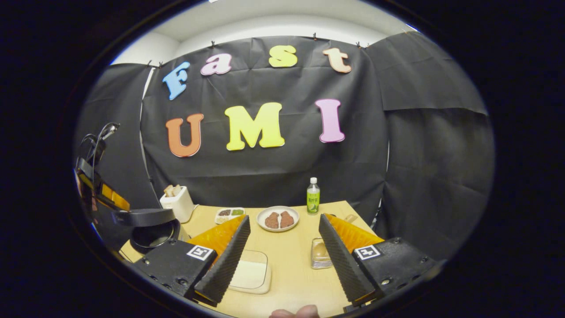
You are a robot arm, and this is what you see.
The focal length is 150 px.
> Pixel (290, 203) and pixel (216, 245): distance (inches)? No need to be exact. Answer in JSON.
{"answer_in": 33}
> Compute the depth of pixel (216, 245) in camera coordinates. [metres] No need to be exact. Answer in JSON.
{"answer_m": 0.08}
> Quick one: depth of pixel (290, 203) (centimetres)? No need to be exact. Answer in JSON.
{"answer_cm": 88}
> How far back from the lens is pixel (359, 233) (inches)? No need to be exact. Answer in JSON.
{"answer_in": 3}
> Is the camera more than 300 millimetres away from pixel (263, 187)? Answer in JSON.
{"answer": true}
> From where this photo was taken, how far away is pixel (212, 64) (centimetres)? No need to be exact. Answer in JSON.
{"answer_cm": 68}
